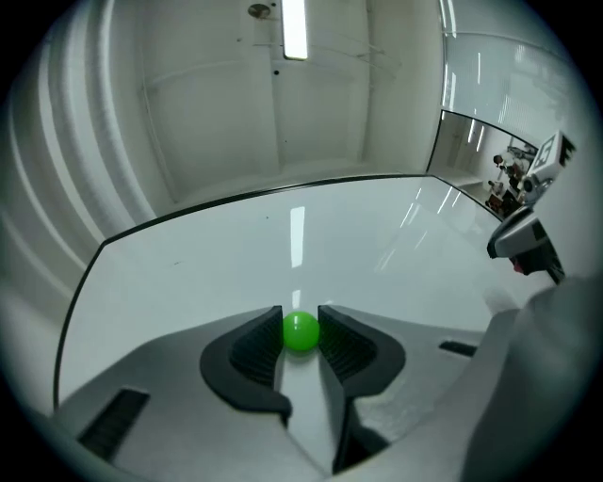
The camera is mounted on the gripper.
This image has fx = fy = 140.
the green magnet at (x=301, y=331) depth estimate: 95 mm
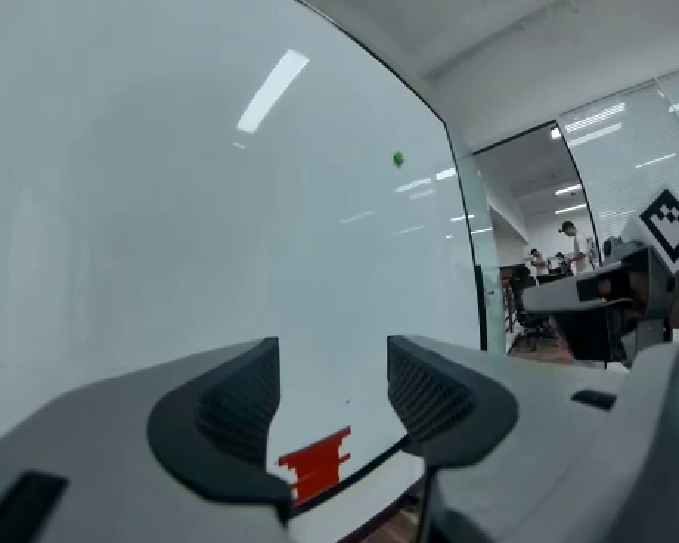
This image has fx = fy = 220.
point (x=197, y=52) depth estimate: 164 mm
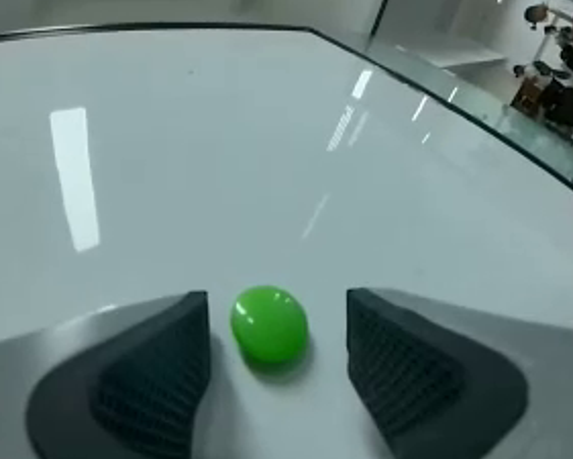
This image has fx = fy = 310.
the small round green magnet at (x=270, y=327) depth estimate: 113 mm
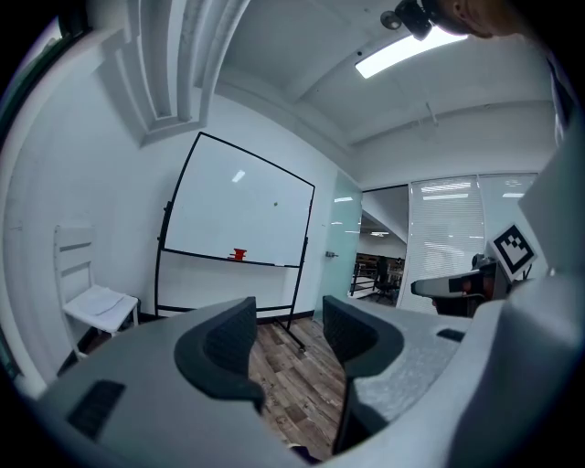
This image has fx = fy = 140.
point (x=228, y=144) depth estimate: 947 mm
